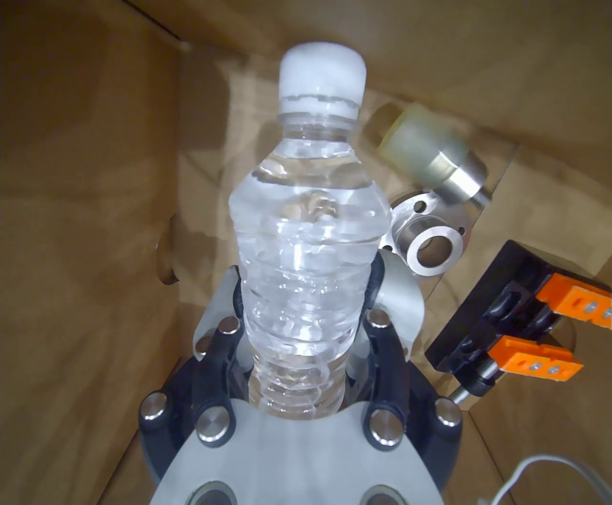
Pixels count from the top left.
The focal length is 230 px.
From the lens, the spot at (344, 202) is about 3 inches away.
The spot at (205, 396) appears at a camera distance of 3 inches.
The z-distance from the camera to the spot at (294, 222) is 3 inches.
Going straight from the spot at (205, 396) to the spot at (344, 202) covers 3 inches.
